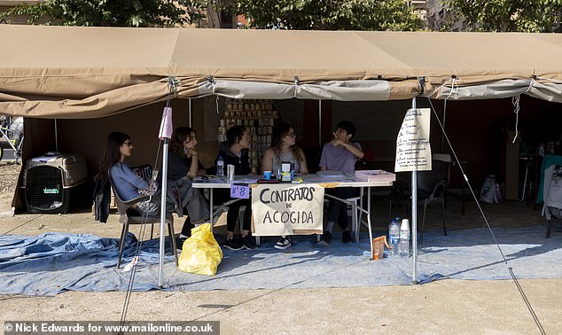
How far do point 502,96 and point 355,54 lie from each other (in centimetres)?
147

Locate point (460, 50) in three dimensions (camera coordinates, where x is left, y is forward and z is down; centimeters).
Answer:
(-196, 603, -128)

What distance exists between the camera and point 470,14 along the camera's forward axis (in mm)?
11719

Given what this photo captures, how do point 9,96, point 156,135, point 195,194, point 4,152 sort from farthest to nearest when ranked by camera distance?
point 4,152 > point 156,135 > point 195,194 > point 9,96

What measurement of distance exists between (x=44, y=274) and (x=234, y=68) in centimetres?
247

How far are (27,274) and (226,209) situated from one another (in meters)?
1.97

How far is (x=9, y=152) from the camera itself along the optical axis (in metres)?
16.4

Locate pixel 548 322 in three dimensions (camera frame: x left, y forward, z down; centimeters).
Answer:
(-191, 394, 110)

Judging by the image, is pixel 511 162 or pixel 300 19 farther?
pixel 300 19

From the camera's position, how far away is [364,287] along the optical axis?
4.64 meters

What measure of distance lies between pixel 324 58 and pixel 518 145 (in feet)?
16.5

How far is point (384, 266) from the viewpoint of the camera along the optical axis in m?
5.18

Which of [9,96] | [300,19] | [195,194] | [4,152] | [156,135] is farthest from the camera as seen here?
[4,152]

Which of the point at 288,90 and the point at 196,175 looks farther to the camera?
the point at 196,175

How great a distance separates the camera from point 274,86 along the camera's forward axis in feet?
15.4

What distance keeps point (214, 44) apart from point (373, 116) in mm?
3953

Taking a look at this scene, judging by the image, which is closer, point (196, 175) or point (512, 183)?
point (196, 175)

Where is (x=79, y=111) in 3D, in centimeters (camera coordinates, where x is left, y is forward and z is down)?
(164, 449, -46)

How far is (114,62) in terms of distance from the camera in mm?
4848

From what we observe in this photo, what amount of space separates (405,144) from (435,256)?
150 centimetres

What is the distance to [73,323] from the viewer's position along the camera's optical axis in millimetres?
3873

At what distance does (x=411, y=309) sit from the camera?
4.16 meters

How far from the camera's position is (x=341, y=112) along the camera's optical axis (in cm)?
908
